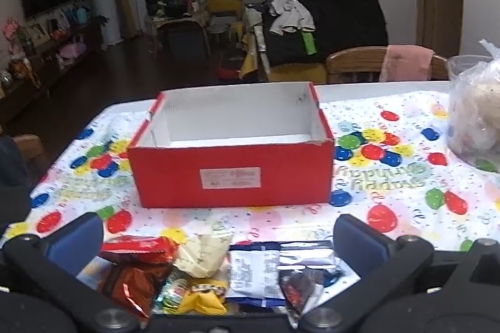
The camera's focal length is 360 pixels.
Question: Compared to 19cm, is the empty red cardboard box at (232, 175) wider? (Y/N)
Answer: Y.

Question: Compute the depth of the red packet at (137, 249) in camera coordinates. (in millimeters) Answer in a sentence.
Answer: Looking through the camera, the red packet at (137, 249) is about 363mm away.

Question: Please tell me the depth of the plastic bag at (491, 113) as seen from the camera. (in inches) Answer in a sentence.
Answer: Looking through the camera, the plastic bag at (491, 113) is about 18.3in away.

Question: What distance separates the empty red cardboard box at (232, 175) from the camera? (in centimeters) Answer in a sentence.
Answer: From the lens, the empty red cardboard box at (232, 175) is about 48.0cm away.

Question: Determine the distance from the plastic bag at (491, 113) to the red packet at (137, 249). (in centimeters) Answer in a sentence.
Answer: The real-world distance between the plastic bag at (491, 113) and the red packet at (137, 249) is approximately 57.1cm.

